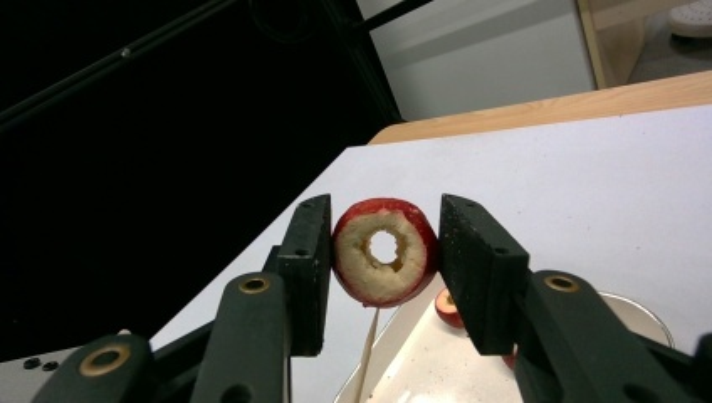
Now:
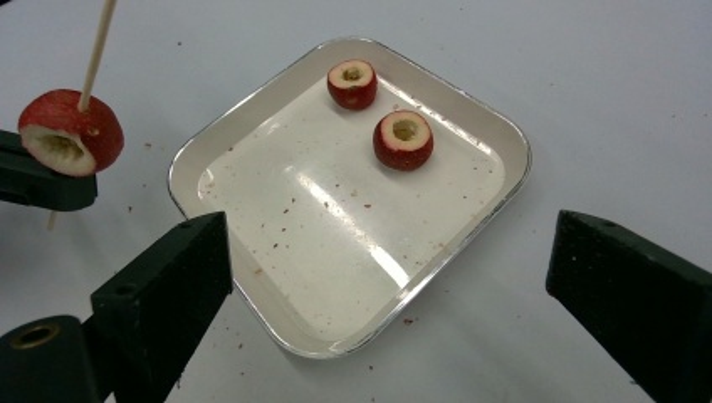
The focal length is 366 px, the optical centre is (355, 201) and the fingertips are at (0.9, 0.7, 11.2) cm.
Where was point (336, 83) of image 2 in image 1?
[444, 308]
